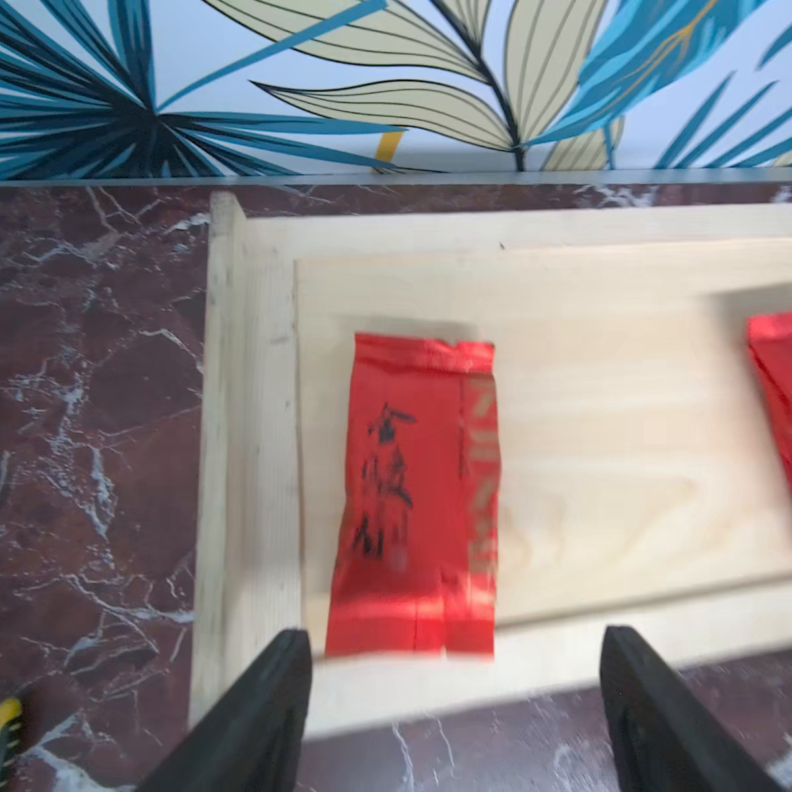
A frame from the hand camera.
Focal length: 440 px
What's the actual width across the red tea bag located at column 413, row 579?
=> 52 mm
How far does the camera sit from the red tea bag located at column 413, row 579?
=> 145 mm
